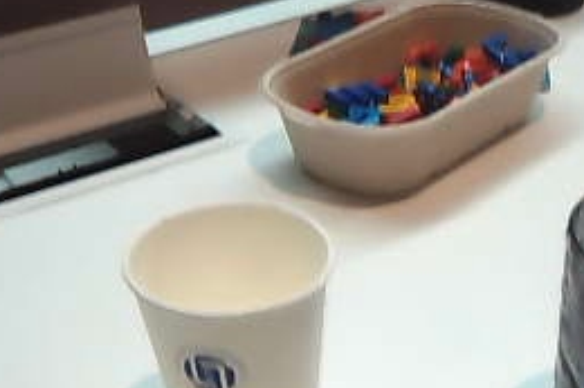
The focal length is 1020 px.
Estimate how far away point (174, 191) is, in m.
0.565
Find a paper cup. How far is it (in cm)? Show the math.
Location: (227, 335)
Opposite edges: (144, 324), (323, 339)
Apparent size = sqrt((323 - 144)**2 + (339 - 324)**2) = 180 px
Real size ~ 6.1 cm
Depth = focal length * real size / apparent size = 1020 * 6.1 / 180 = 34.6 cm
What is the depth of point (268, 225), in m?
0.378
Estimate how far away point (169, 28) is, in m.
0.707
